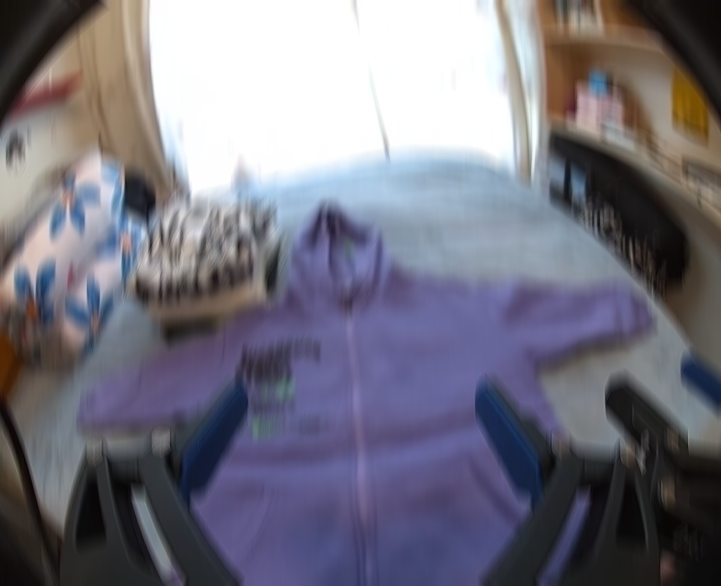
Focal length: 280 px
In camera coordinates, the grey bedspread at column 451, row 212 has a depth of 699 mm.
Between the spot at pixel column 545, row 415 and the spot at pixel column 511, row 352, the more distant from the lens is the spot at pixel column 511, row 352.
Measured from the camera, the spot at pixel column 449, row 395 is 337 mm away.
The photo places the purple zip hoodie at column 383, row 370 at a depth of 385 mm.
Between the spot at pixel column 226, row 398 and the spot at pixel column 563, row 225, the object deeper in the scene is the spot at pixel column 563, row 225.
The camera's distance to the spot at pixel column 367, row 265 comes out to 535 mm.
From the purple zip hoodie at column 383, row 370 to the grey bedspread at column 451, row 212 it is 515 mm.
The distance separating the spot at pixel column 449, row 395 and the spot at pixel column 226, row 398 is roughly 308 mm.
